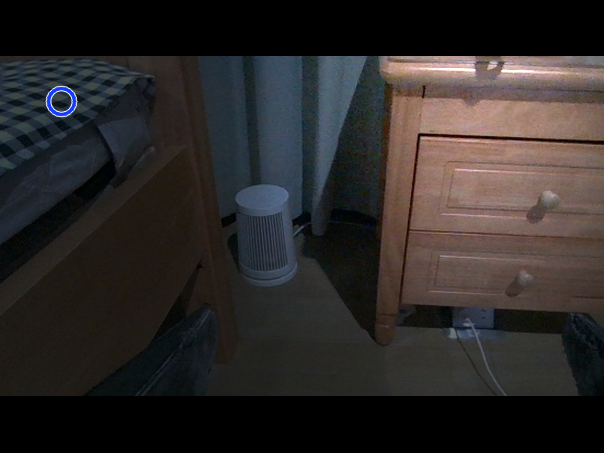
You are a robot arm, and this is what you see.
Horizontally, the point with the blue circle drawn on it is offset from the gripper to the left.
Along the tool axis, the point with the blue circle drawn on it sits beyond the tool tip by 30.4 cm.
